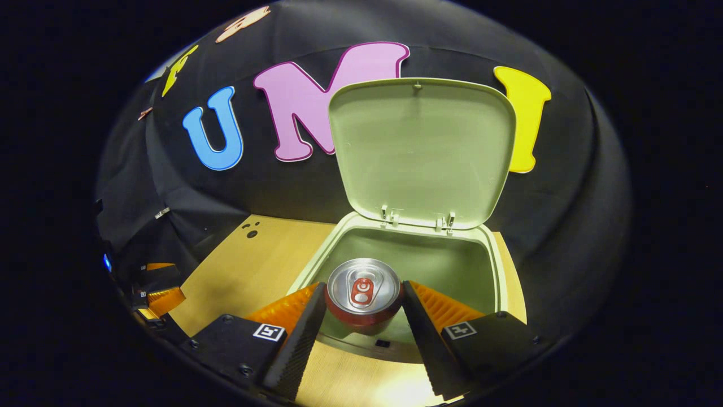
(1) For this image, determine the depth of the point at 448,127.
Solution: Approximately 13.9cm.
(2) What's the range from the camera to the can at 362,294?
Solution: Approximately 12.2cm.
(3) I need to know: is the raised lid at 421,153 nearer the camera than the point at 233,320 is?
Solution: Nope.
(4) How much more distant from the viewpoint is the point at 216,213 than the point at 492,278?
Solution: Approximately 59.5cm.
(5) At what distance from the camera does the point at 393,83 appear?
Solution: Approximately 12.5cm.
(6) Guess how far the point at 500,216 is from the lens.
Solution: Approximately 44.0cm.
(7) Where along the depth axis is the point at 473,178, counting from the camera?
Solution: Approximately 16.3cm.
